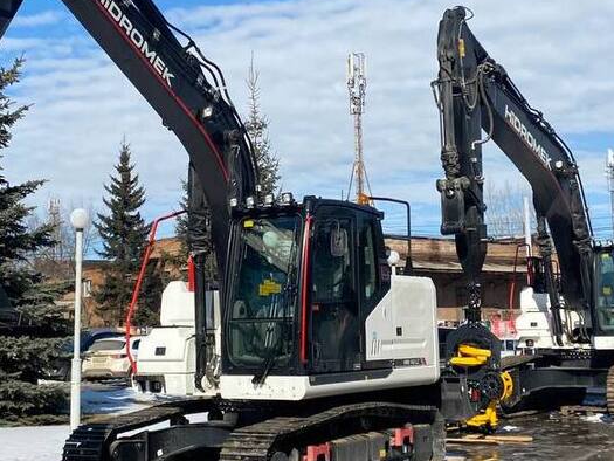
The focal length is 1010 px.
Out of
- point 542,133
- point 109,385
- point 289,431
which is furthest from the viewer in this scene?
point 109,385

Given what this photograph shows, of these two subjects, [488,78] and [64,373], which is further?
[64,373]

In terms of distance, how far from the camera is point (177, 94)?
10976 millimetres

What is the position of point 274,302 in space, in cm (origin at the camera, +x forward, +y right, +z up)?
(1008, -33, -71)

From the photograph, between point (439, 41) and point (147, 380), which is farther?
point (439, 41)

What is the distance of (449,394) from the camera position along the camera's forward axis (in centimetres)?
1293

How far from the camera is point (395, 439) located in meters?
11.4

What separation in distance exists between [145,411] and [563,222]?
9.79 meters

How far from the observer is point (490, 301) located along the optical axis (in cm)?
4846

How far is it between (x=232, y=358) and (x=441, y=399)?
3577mm

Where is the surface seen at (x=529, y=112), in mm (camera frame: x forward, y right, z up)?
(17290, 3773, 2001)

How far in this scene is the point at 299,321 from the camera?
32.0ft

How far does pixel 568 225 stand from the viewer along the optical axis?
18.2 m

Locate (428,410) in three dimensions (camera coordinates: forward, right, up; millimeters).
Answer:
(12100, 1429, -2112)

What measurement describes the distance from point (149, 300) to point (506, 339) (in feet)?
46.3

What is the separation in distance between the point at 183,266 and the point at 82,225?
17366 mm

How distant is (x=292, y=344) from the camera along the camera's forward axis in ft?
32.1

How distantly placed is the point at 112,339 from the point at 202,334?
17.9m

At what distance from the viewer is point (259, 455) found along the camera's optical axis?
930cm

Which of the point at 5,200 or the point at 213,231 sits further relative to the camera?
the point at 5,200

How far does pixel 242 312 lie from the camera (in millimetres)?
10209

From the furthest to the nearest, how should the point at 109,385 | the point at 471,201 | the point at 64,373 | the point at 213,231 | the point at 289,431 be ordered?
1. the point at 109,385
2. the point at 64,373
3. the point at 471,201
4. the point at 213,231
5. the point at 289,431

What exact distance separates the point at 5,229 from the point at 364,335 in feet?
30.6
